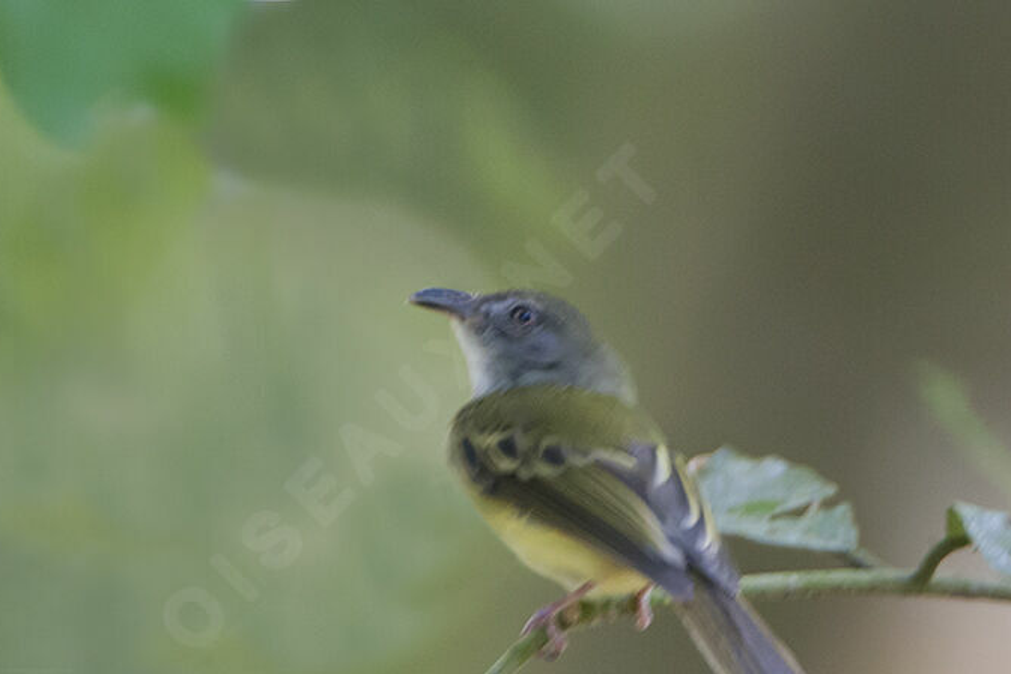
Seen from the camera, the small bird lies at a depth of 38.2 cm.
Between the spot at pixel (921, 238) and the green leaf at (775, 503), the lens is nearest to the green leaf at (775, 503).
The image puts the spot at pixel (285, 86) at a depth of 54.1 cm.
Between the green leaf at (775, 503) and the small bird at (601, 491), the distance is 3.9 cm.
The image puts the spot at pixel (804, 280) at a depth of 50.0 cm.
The spot at pixel (522, 385) lies at roughly 43.5 cm from the camera.
